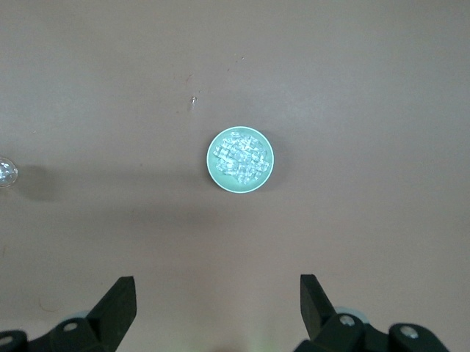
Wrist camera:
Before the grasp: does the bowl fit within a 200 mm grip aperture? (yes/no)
Yes.
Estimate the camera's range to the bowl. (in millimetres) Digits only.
600
